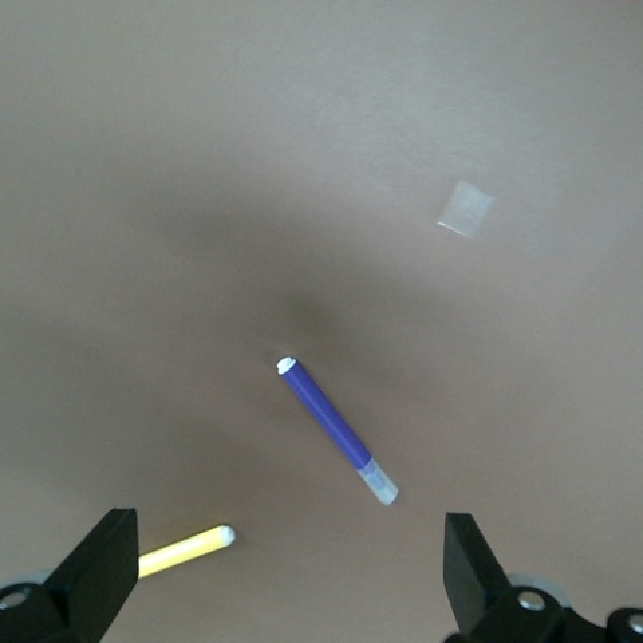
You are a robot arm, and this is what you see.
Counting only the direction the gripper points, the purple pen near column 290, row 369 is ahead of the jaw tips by 20 centimeters.
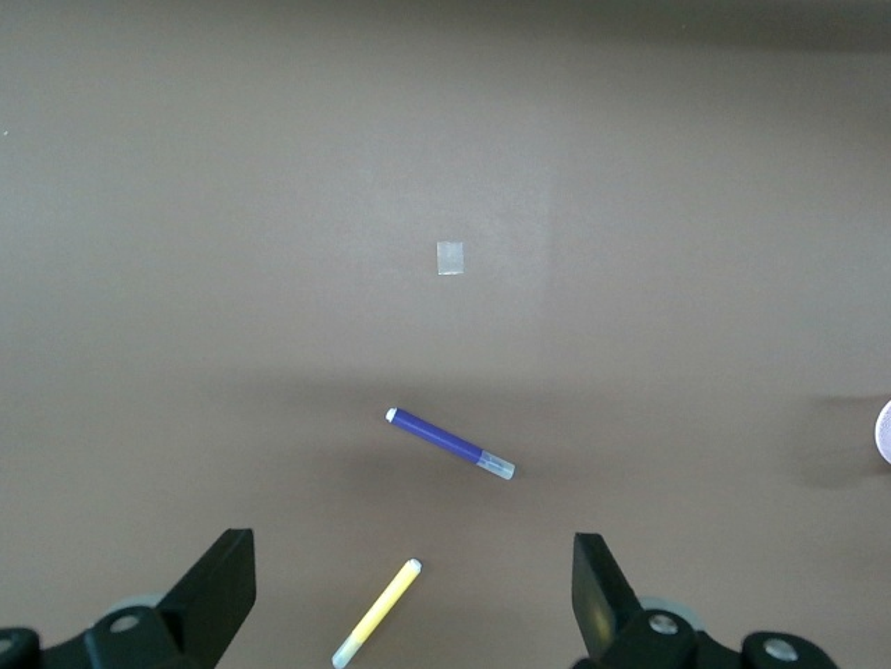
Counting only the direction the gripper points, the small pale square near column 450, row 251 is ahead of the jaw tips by 35 centimeters.
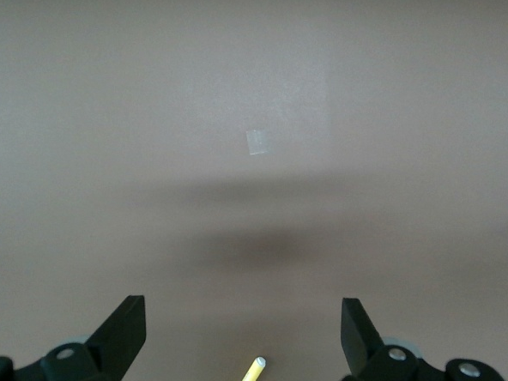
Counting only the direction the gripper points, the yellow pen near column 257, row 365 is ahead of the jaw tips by 27 centimeters.
